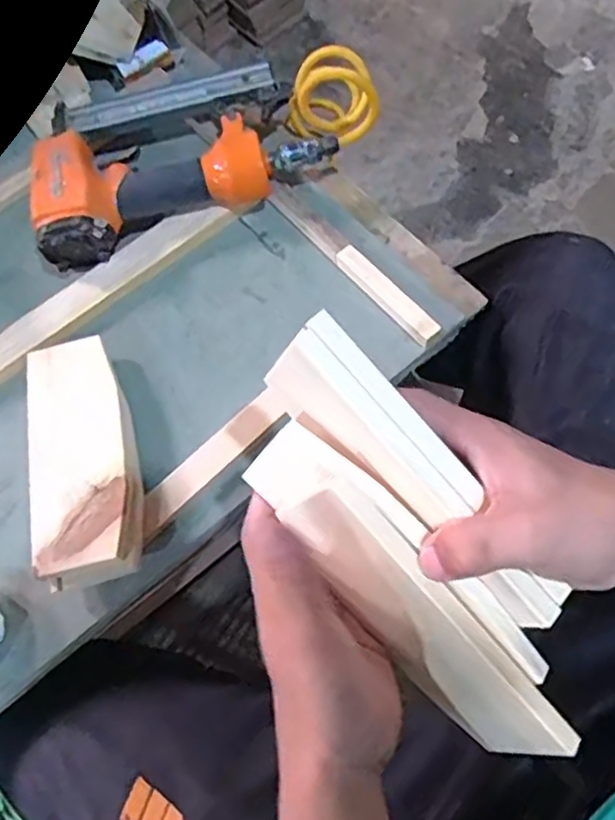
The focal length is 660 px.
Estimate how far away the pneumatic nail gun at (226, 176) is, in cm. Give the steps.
Edge pixels: (37, 248), (335, 137)
Physical span: about 27.9 cm
Span in pixels = sqrt((335 - 37)^2 + (248 - 137)^2) = 318 px
Depth = focal length * physical span / span in pixels = 660 * 27.9 / 318 = 57.9 cm
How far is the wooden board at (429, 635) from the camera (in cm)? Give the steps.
Edge pixels: (307, 493), (538, 755)
Physical span: about 18.4 cm
Span in pixels = sqrt((538 - 307)^2 + (755 - 493)^2) = 349 px
Depth = focal length * physical span / span in pixels = 660 * 18.4 / 349 = 34.8 cm
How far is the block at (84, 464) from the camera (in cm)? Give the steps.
Edge pixels: (81, 339), (89, 586)
Physical span: about 18.4 cm
Span in pixels = sqrt((89 - 81)^2 + (586 - 339)^2) = 247 px
Depth = focal length * physical span / span in pixels = 660 * 18.4 / 247 = 49.2 cm
